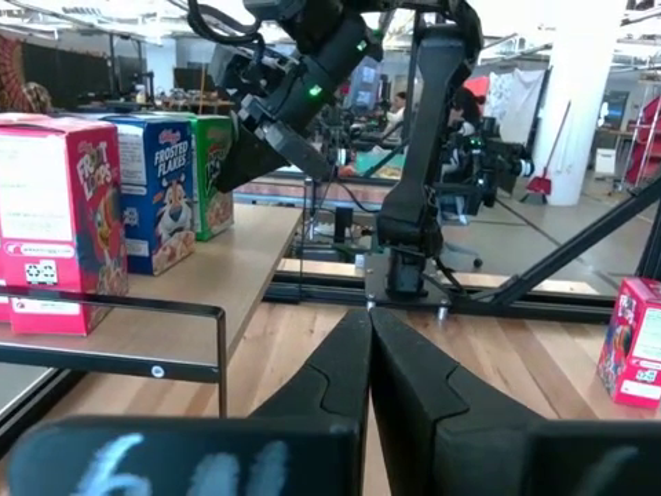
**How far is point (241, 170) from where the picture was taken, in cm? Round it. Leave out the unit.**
45

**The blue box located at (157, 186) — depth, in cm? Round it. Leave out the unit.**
35

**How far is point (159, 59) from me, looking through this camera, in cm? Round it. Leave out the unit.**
446

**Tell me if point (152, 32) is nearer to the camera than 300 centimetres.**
no

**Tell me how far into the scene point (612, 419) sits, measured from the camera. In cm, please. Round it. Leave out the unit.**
46

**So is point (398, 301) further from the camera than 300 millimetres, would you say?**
yes

